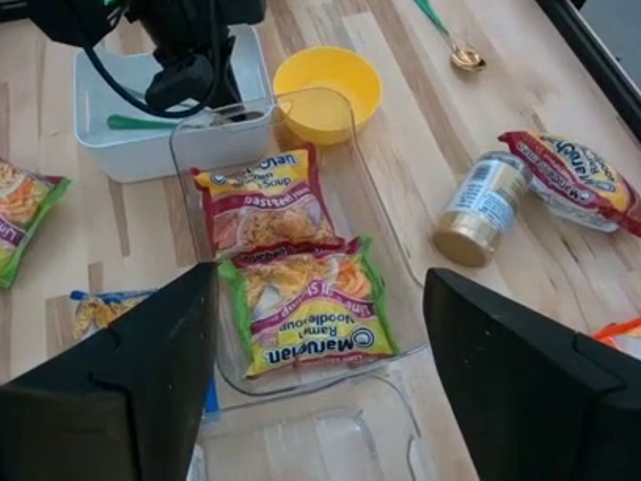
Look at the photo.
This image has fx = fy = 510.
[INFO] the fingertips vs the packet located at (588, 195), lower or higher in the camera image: lower
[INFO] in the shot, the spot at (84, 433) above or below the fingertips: below
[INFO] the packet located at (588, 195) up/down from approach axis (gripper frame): 0.103 m down
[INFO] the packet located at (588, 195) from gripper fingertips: 0.448 m
